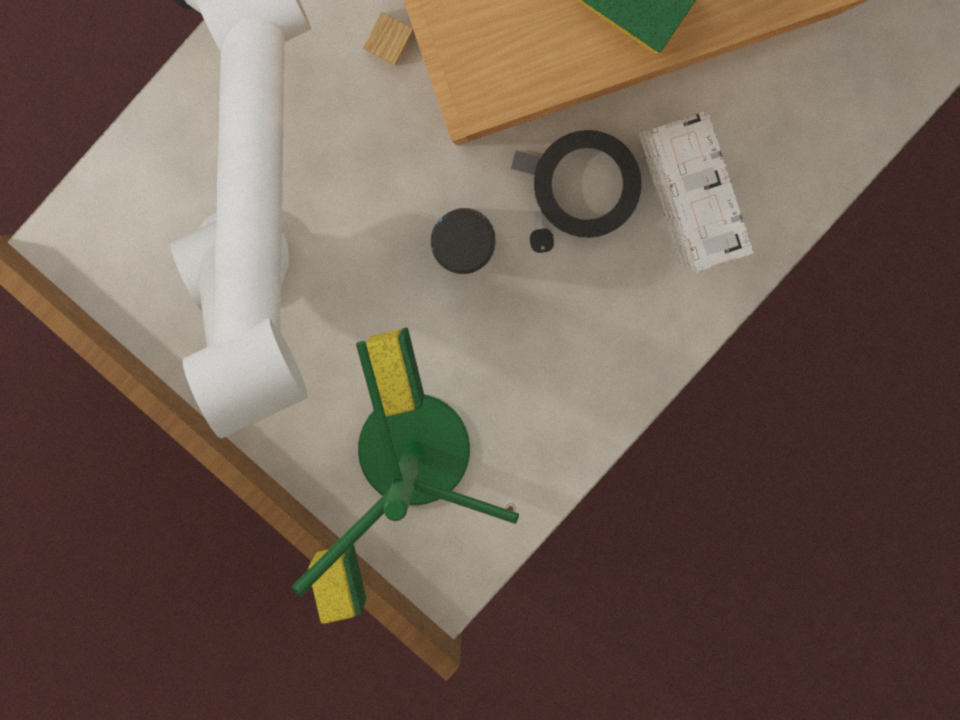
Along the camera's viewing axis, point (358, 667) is 3.29 m out.
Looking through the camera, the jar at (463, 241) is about 2.38 m away.
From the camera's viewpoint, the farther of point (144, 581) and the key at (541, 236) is point (144, 581).
